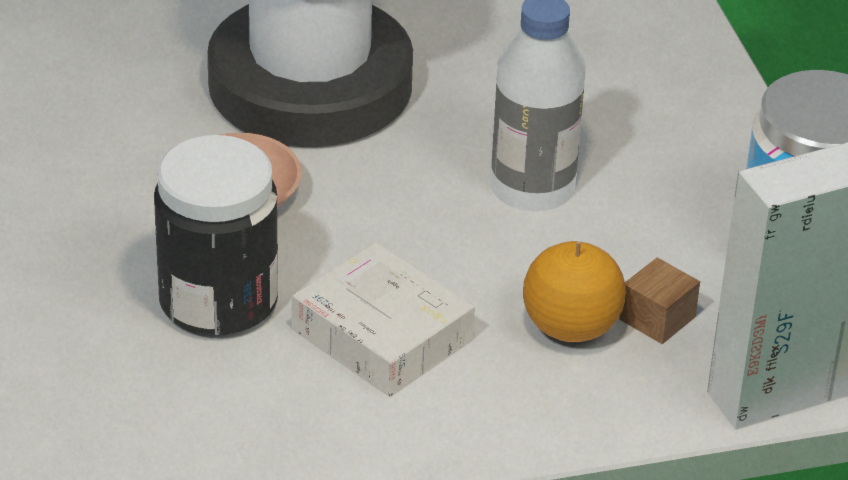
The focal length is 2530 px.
Operator: the camera and the bottle at (538, 110) less than 2 m apart? (yes/no)
Robot: Yes.
Operator: does the camera sit more than 3 m from the box at (383, 318)
(yes/no)
Robot: No.
Operator: is the jar at (216, 235) closer than 3 m to the camera
(yes/no)
Robot: Yes.
Operator: At what distance from the camera does the block at (660, 300) appear?
Robot: Roughly 1.52 m from the viewpoint.
Operator: The box at (383, 318) is how far from the bottle at (538, 110)?
Robot: Roughly 0.17 m in a straight line.
